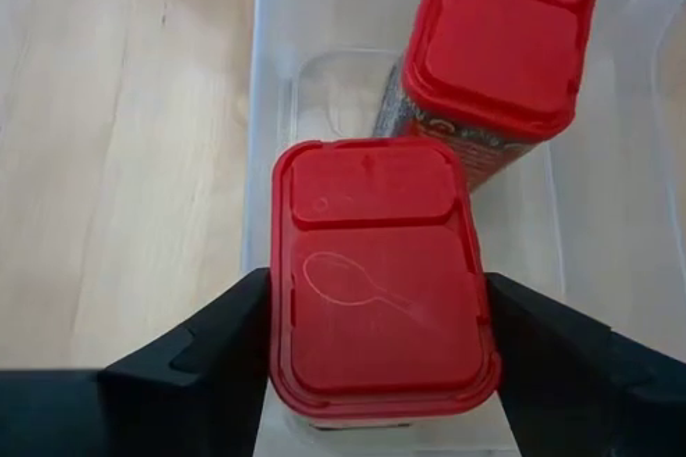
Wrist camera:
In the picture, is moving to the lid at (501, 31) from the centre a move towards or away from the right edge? Towards
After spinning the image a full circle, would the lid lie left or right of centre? Right
